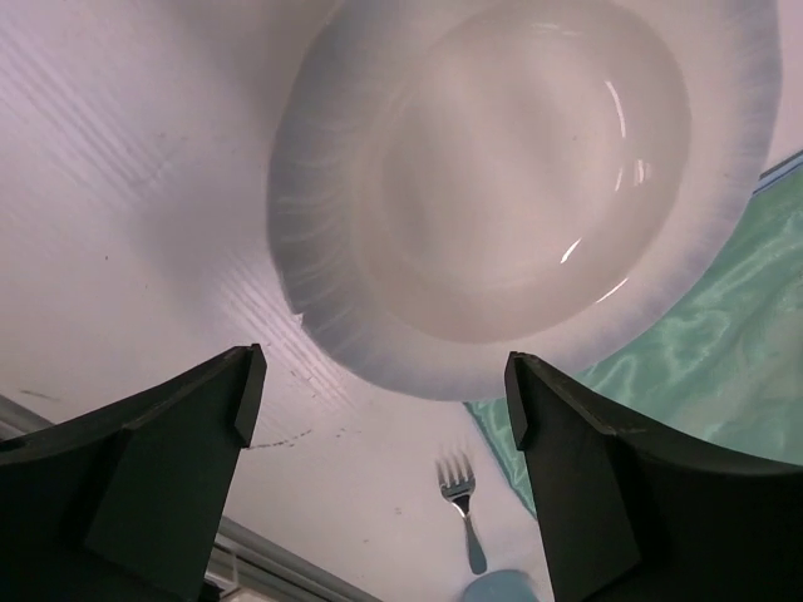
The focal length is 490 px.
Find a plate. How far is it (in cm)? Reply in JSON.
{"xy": [506, 176], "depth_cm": 22.4}
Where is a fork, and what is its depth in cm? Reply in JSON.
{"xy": [456, 475], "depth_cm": 35.1}
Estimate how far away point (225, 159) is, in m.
0.192
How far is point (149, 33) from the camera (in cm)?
16.3
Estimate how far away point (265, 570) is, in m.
0.370
